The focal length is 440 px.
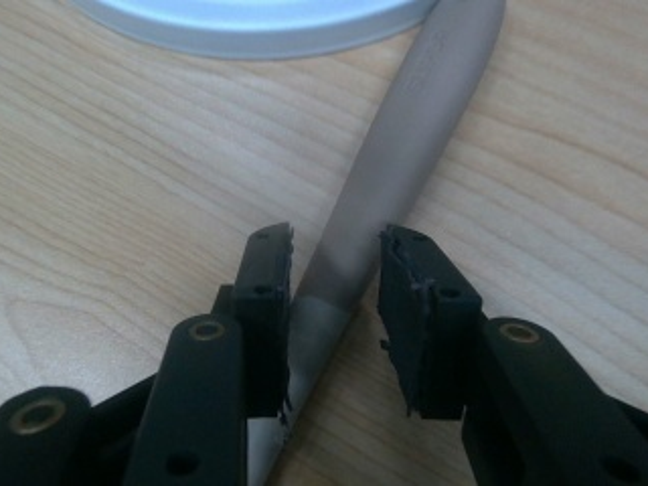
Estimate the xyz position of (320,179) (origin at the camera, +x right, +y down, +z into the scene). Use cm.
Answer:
(-0.1, -1.9, 13.3)

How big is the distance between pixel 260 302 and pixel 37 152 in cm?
10.7

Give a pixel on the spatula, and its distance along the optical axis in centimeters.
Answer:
(401, 152), 12.3 centimeters

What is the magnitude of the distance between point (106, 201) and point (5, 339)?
0.047m

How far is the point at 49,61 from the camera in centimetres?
14.3

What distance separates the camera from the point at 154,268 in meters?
0.122

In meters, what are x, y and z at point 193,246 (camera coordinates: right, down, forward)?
(-0.038, 0.001, 0.125)

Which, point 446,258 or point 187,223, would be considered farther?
point 187,223

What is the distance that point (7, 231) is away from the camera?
12.4cm

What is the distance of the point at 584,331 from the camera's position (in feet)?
0.403

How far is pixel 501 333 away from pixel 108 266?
4.07 inches

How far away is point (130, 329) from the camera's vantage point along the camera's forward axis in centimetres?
11.7

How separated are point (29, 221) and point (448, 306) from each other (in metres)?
0.121

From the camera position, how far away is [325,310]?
0.315 ft

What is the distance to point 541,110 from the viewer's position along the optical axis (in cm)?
14.3

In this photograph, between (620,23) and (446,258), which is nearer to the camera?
(446,258)

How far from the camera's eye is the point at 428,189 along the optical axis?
0.438ft

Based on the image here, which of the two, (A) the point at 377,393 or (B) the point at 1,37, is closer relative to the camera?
(A) the point at 377,393
